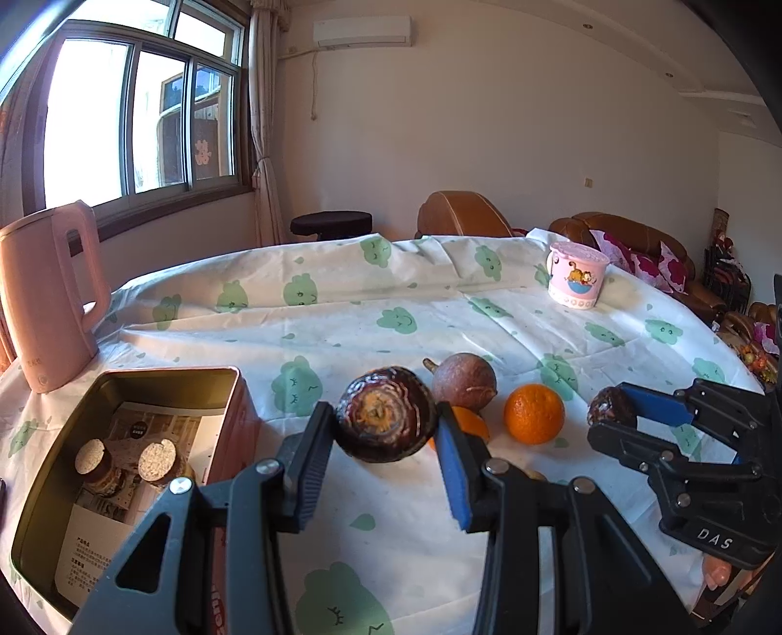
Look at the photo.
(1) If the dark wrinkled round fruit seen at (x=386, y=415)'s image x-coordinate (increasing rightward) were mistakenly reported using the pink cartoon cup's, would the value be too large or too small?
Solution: too large
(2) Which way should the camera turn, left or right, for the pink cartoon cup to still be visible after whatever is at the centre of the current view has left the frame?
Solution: right
